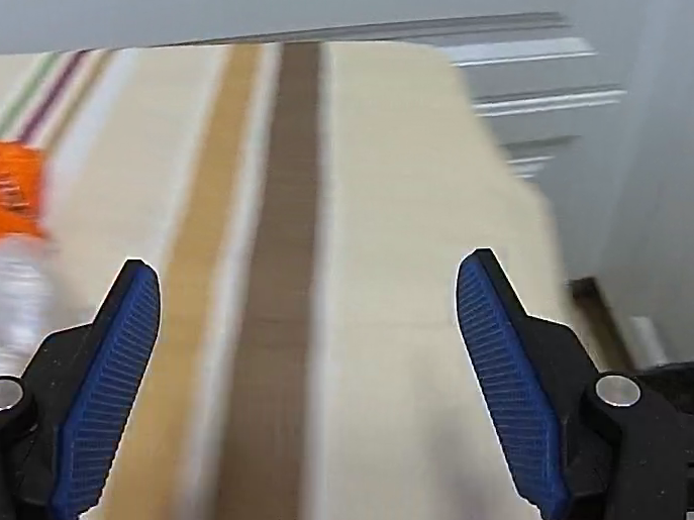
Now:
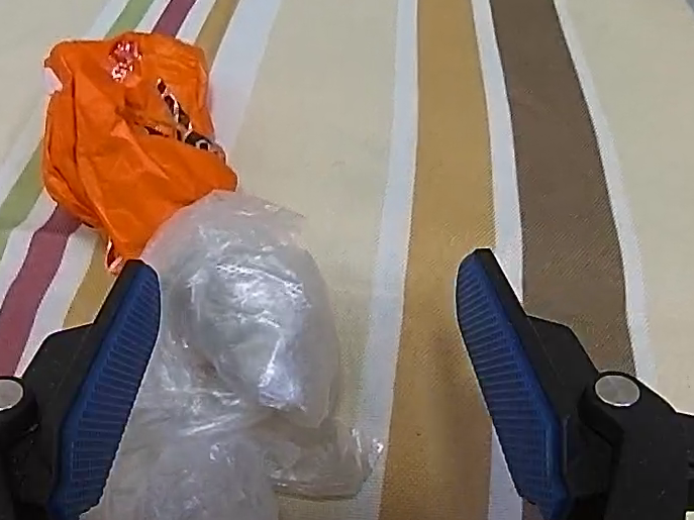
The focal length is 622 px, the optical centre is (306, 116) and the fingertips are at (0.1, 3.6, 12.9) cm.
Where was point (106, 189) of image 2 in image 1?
out of view
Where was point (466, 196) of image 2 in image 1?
[214, 243]
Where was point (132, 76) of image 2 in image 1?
out of view
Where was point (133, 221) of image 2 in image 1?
out of view
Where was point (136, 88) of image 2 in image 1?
out of view
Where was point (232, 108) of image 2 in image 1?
[63, 193]
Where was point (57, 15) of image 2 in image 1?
out of view
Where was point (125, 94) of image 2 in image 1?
out of view
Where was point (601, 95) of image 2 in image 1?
[342, 160]
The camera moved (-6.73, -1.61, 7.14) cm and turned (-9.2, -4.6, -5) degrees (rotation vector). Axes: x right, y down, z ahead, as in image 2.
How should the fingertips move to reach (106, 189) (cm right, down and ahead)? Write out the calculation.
In image 1: out of view, so can't triangulate
Depth by eye: about 14.4 cm
Right of the camera: about -4.8 cm
Down from the camera: about 1.8 cm
From the fingertips = (right, down, depth) - fingertips = (-4.8, 1.8, 14.4) - (0.1, 3.6, 12.9) = (-4.9, -1.8, 1.5) cm
Between the fingers? no
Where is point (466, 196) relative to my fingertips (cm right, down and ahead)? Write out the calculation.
In image 1: (214, 243)
Lens distortion: small
Without the rotation = (214, 243) rotated by (9.2, 4.6, 5) degrees = (260, 135)
Shift in x = 260 - 466 = -206 px
Pixels from centre = 260 - 306 = -46 px
Depth = (focal length * move right - pixels from centre * move ahead) / shift = (622 * (-6.73) - (-46) * 7.14) / (-206) = (-4186.06 - (-328.44)) / (-206) = -3857.62 / (-206) = 18.7 cm
Right of the camera = (x - centre x) * depth / focal length = (466 - 306) * 18.7 / 622 = 4.8 cm
Down from the camera = (y - centre y) * depth / focal length = (196 - 116) * 18.7 / 622 = 2.4 cm
From the fingertips = (right, down, depth) - fingertips = (4.8, 2.4, 18.7) - (0.1, 3.6, 12.9) = (4.7, -1.2, 5.8) cm
Between the fingers? no
